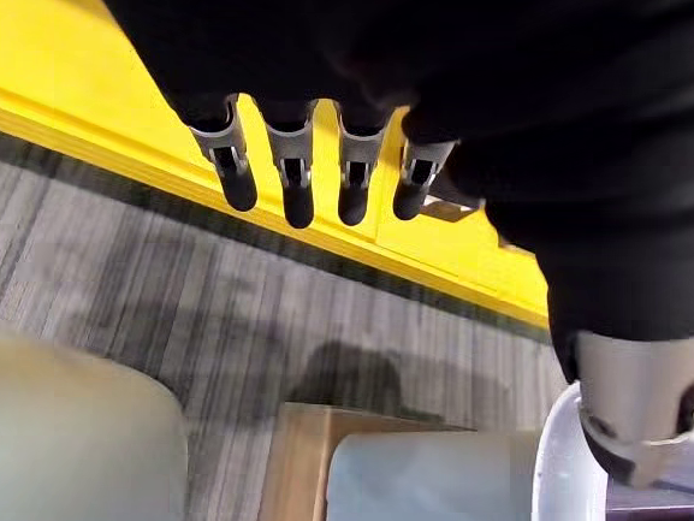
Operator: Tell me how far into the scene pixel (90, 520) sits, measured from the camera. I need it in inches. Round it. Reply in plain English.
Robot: Pixel (90, 520) appears at a camera distance of 5 inches.
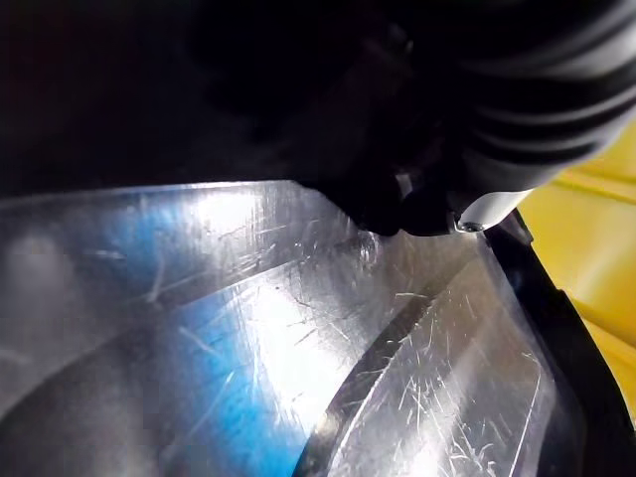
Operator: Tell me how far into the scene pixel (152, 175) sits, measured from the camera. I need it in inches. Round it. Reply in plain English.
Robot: Pixel (152, 175) appears at a camera distance of 3 inches.
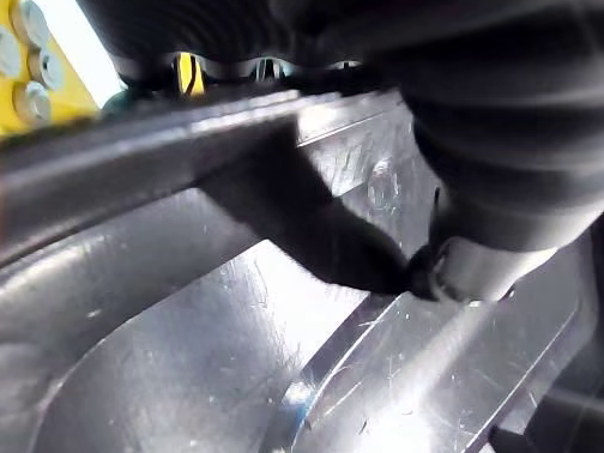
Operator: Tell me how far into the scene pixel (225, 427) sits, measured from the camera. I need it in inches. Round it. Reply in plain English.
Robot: Pixel (225, 427) appears at a camera distance of 4 inches.
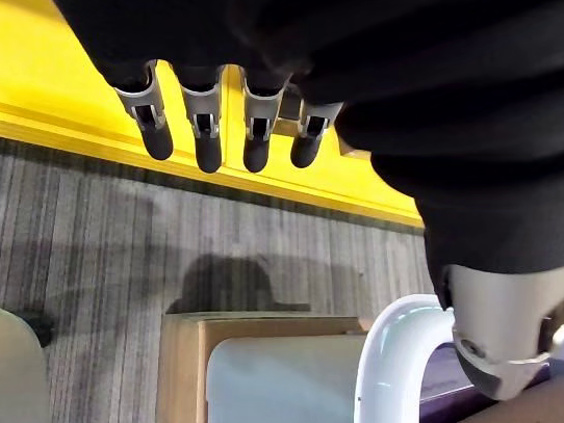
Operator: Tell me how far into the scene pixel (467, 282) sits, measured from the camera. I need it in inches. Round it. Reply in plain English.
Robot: Pixel (467, 282) appears at a camera distance of 3 inches.
